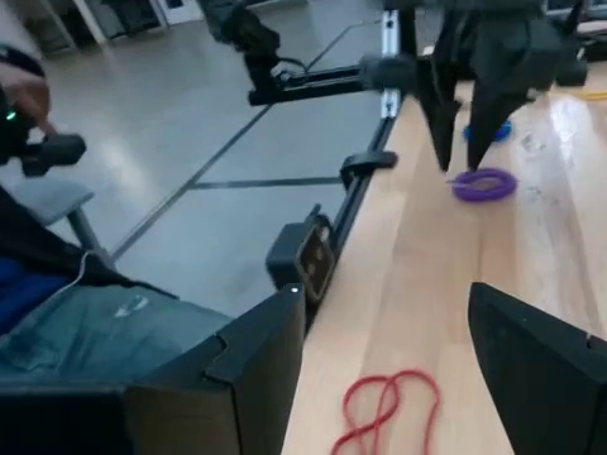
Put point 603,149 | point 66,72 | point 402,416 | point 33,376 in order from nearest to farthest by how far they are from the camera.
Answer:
point 402,416 < point 603,149 < point 33,376 < point 66,72

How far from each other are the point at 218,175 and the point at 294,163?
0.493 metres

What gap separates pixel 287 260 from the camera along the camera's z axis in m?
0.279

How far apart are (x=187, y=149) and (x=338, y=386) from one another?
3018mm

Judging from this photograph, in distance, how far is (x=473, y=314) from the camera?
99 mm

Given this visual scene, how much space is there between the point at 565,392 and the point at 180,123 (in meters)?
3.814

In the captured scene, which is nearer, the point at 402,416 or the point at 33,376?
the point at 402,416

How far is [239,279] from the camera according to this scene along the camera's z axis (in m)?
1.717

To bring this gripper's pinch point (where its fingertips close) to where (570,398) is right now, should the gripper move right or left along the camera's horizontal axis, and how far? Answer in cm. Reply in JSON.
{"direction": "right", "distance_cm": 2.0}

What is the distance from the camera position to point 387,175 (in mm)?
427

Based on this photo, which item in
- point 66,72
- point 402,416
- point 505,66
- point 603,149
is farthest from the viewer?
point 66,72

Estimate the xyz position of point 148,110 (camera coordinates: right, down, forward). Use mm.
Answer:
(-1484, -1134, 4132)

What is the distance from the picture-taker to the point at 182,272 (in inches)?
73.84

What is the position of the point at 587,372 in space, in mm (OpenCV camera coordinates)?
(43, 22, 57)

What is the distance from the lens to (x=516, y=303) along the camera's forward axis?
8.5 cm

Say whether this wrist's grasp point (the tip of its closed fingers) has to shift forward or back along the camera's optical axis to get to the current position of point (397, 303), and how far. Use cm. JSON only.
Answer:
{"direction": "forward", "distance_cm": 17.9}

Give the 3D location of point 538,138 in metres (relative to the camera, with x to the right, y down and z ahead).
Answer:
(0.243, -0.093, 0.400)

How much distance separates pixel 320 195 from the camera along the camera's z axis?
6.723 feet

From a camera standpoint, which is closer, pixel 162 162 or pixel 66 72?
pixel 162 162

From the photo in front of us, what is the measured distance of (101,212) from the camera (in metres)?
2.604

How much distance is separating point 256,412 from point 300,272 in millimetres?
212

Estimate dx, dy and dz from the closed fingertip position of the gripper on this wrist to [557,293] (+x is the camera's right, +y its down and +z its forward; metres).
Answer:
(0.144, 0.024, 0.143)

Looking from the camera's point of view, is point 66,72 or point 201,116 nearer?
point 201,116

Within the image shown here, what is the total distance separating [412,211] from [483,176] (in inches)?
3.01

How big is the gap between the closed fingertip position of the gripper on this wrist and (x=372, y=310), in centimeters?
18.7

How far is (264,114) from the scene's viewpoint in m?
3.240

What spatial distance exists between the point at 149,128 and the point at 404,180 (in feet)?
12.136
